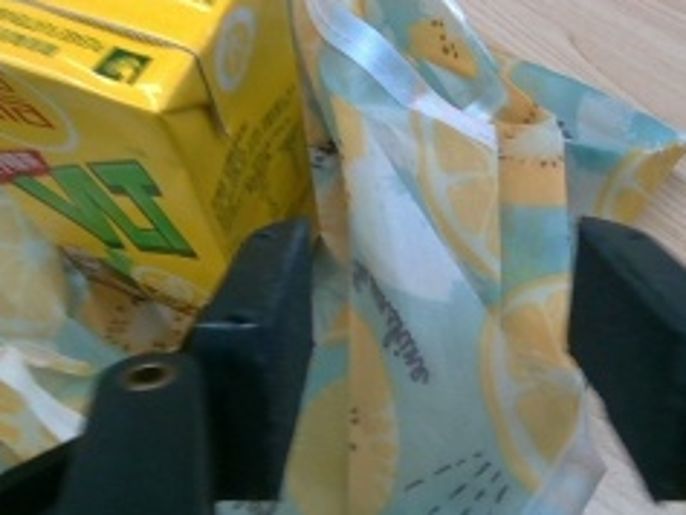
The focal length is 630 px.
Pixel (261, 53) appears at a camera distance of 11.5 cm.
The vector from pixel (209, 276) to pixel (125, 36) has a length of 6.1 cm.
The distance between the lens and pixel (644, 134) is 18.2 cm.
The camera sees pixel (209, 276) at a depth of 14.5 cm.
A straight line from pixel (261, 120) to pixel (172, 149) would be 2.9 cm long.
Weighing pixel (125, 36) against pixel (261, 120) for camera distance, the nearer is pixel (125, 36).
